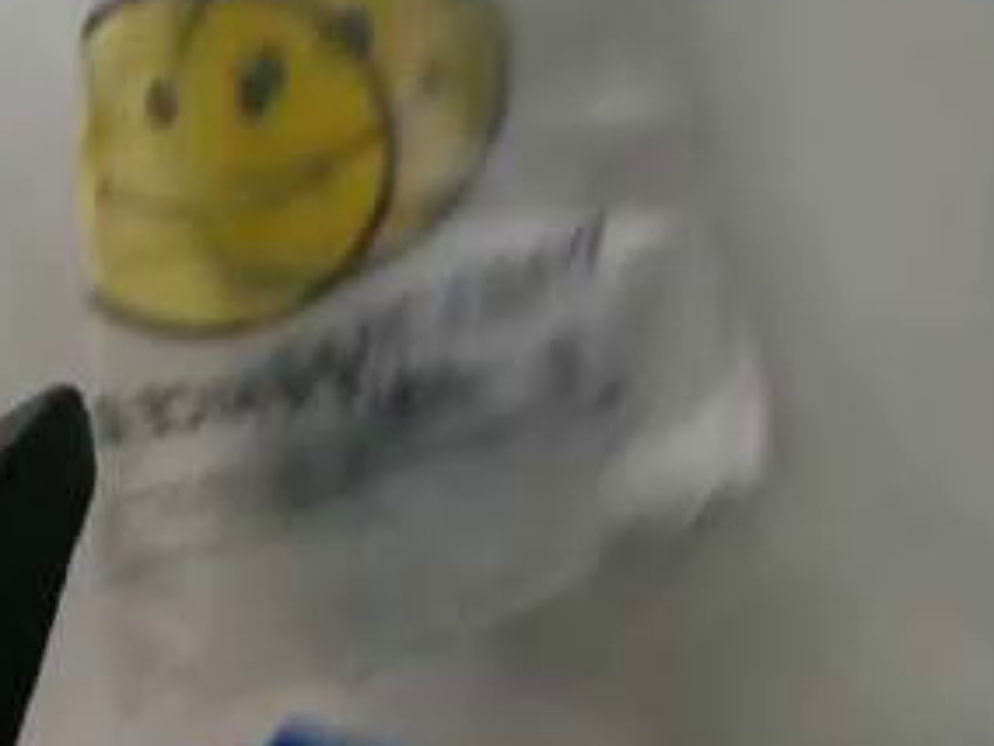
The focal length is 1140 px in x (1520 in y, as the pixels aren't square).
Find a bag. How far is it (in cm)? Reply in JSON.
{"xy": [414, 344], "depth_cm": 50.6}
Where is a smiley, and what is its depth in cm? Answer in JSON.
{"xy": [407, 1], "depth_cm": 48.4}
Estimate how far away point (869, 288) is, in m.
0.495
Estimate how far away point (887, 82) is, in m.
0.463
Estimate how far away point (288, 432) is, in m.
0.494
